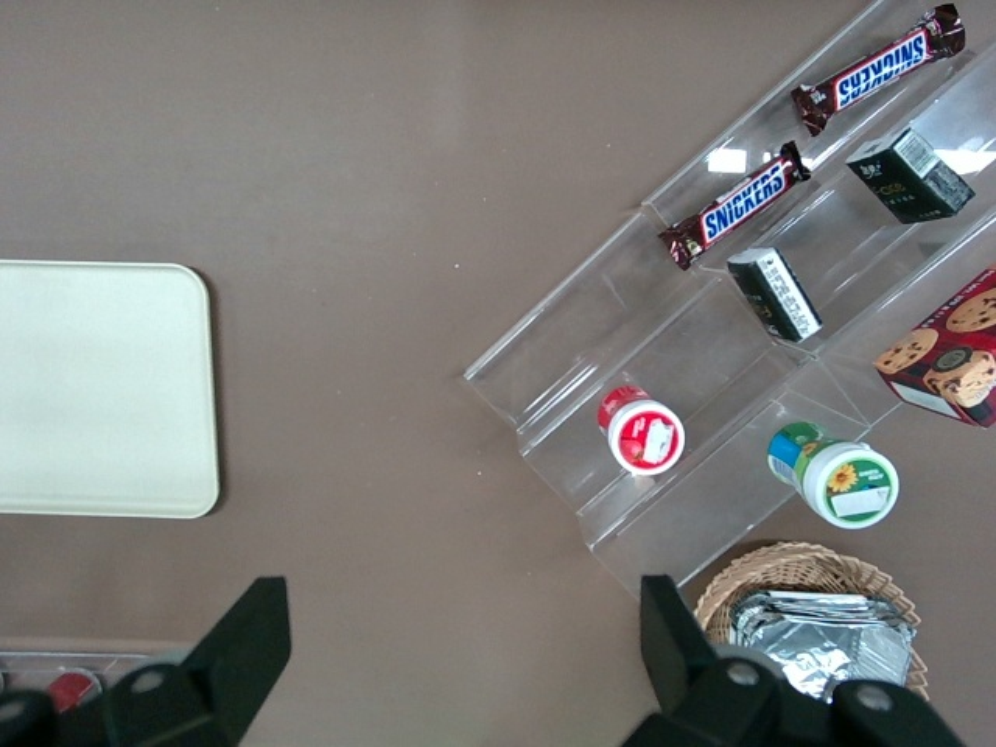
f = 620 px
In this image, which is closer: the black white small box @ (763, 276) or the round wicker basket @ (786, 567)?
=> Closer: the black white small box
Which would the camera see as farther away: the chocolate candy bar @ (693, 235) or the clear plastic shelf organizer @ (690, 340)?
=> The clear plastic shelf organizer.
